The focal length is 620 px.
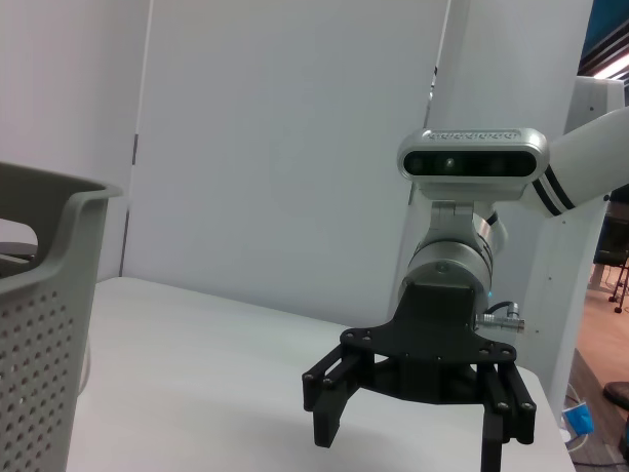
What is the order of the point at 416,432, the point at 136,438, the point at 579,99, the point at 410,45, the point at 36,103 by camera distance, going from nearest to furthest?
the point at 136,438, the point at 416,432, the point at 36,103, the point at 410,45, the point at 579,99

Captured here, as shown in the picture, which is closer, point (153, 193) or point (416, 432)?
point (416, 432)

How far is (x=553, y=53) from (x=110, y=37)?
0.619 metres

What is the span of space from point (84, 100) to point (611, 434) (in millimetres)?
2234

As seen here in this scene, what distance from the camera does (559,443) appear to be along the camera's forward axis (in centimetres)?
59.4

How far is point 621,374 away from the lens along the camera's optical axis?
10.316ft

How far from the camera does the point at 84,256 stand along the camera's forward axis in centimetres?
34.6

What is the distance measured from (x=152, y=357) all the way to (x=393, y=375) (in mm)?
332

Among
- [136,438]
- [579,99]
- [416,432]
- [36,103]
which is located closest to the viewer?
[136,438]

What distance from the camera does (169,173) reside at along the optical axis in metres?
0.891

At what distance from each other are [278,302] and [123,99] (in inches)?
13.76

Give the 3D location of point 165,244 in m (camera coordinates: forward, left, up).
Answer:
(0.909, 0.217, -0.013)

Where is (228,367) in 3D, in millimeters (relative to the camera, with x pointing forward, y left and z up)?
(644, 89, -136)

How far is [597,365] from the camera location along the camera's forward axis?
3218mm

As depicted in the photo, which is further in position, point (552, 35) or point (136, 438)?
point (552, 35)

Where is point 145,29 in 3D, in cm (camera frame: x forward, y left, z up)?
(85.0, 22.9, 28.0)

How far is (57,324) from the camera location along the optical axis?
13.23 inches

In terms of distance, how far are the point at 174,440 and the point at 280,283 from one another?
42.3 cm

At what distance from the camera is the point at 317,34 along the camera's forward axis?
32.75 inches

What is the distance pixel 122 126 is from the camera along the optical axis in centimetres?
84.3

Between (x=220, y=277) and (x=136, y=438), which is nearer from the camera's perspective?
(x=136, y=438)

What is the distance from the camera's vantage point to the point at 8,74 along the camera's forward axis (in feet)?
2.022

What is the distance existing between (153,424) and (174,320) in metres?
0.267
